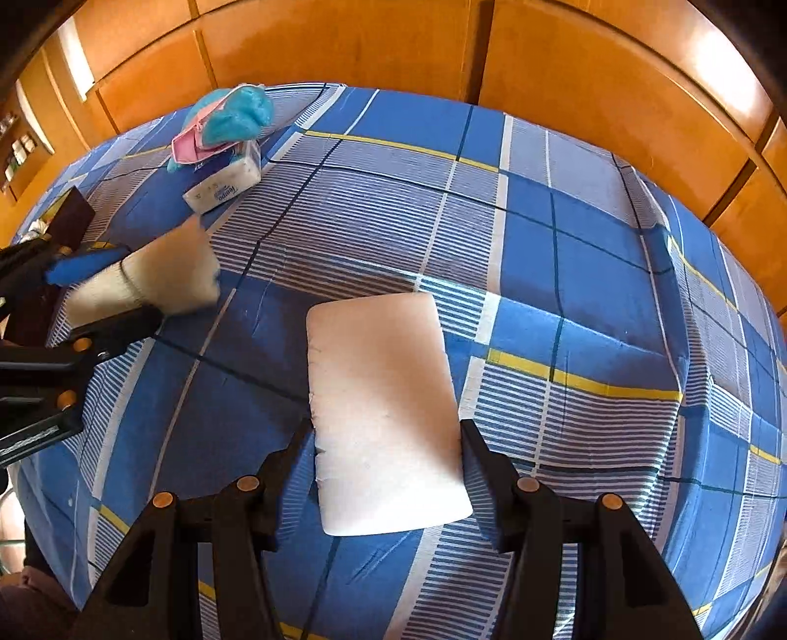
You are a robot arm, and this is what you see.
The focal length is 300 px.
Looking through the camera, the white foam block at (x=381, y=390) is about 0.110 m away.
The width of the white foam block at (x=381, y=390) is 0.053 m.
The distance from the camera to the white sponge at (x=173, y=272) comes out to 0.113 m.
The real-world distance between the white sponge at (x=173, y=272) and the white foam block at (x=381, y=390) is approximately 0.110 m.
